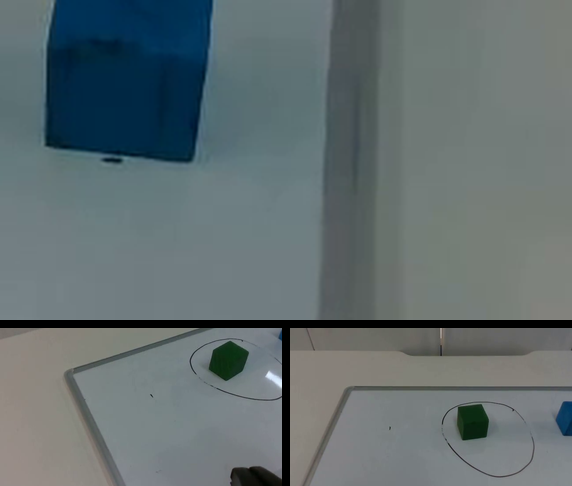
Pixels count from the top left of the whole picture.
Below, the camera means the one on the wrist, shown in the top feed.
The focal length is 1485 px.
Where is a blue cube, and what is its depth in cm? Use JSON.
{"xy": [130, 45], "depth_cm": 44.5}
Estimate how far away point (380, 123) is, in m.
0.497
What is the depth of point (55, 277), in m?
0.450
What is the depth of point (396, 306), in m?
0.449
